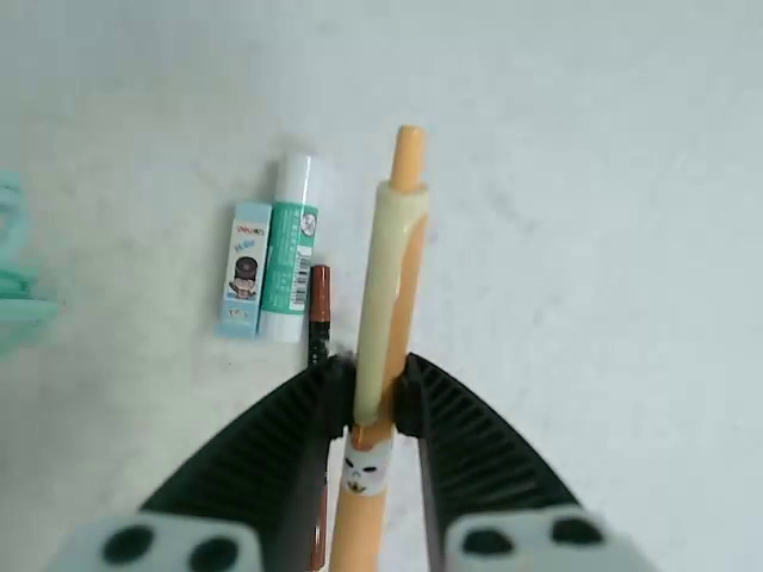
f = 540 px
<question>i wonder if the glue stick at (303, 173) is wider than 0.7 cm
Write 1 for yes and 0 for no.</question>
<answer>1</answer>
<question>distance camera the clamped slim orange plastic pen at (401, 196)
Report lengths in cm.</question>
<answer>Approximately 11.5 cm</answer>
<question>Let me know the depth of the glue stick at (303, 173). Report lengths in cm.</question>
<answer>Approximately 23.4 cm</answer>
<question>Please estimate the real-world length of the glue stick at (303, 173), taking its longest visible dimension. Report lengths in cm.</question>
<answer>Approximately 8.2 cm</answer>
